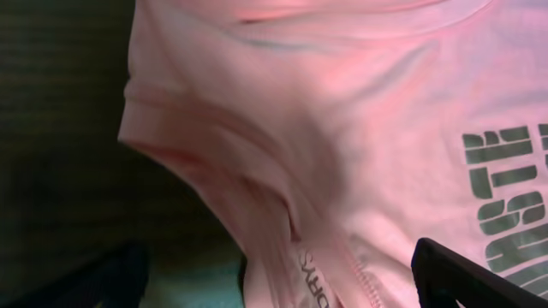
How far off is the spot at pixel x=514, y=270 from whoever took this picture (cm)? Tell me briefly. The depth is 16.5 centimetres.
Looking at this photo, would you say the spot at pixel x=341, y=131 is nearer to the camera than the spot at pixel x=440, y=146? Yes
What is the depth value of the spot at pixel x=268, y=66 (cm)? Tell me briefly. Somewhere near 12.7 centimetres.
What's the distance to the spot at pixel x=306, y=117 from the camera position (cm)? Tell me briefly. It's 13.0 centimetres away.
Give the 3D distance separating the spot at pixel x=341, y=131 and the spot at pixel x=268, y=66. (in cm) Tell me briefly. Best guess: 4.7 centimetres.
